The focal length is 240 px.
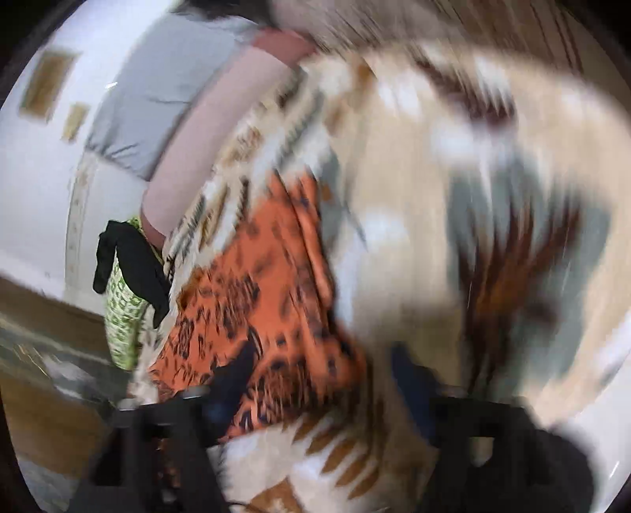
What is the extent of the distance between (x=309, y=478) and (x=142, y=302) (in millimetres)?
755

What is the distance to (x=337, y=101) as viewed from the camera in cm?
29.2

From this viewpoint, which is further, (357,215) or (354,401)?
(357,215)

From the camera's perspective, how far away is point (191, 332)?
1.079 feet

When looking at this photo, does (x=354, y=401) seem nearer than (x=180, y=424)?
No

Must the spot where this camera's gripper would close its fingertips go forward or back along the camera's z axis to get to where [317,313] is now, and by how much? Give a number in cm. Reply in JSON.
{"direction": "forward", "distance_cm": 5.6}

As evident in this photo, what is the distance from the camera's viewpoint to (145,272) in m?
0.608

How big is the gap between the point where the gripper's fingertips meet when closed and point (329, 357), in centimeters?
4.2

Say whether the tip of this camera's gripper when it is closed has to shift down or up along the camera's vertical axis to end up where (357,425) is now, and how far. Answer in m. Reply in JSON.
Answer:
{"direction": "down", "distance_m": 0.063}

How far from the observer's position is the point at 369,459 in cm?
12.5

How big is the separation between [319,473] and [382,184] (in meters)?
0.237

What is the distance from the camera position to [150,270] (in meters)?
0.613

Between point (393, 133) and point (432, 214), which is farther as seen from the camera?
point (393, 133)

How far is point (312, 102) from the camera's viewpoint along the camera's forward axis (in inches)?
13.92

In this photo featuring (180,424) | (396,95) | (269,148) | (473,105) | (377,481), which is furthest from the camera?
(269,148)

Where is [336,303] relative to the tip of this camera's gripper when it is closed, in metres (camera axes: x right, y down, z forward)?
(0.012, -0.017, 0.056)

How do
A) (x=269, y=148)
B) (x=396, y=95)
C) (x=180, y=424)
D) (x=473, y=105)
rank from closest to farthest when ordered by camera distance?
(x=180, y=424)
(x=473, y=105)
(x=396, y=95)
(x=269, y=148)

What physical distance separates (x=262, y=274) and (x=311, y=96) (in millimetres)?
364

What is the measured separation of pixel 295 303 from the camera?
20.1 centimetres

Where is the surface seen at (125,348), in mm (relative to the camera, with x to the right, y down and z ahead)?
(-724, 265, 662)

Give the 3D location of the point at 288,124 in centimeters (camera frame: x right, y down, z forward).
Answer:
(-5.9, -28.9, 39.0)

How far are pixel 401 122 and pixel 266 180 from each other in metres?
0.245

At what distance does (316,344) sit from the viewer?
0.573ft

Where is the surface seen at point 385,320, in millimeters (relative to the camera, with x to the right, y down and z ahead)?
(43, 28, 153)

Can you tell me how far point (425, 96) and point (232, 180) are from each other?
1.423 feet

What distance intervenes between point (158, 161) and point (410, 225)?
0.823 m

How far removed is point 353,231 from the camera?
19.6 centimetres
